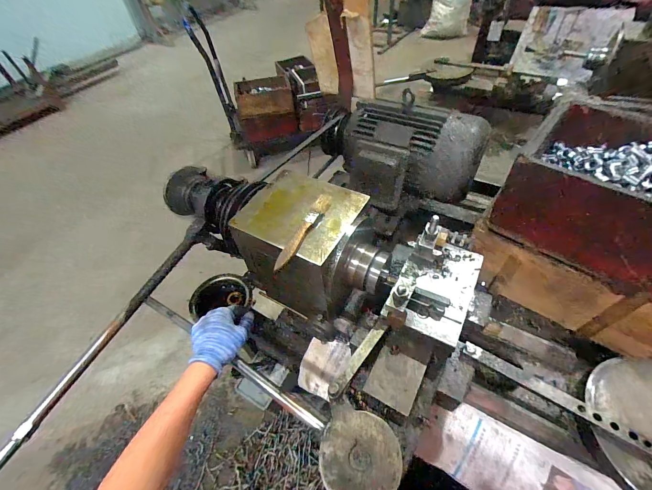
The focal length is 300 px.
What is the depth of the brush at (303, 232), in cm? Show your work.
Edge pixels: (326, 196), (275, 272)
True size across the line of sight ≈ 13.2 cm
Size in the image = √((326 - 275)² + (272 - 196)²) = 92 px
Distance = focal length × true size / size in the image = 300 × 13.2 / 92 = 43.0 cm
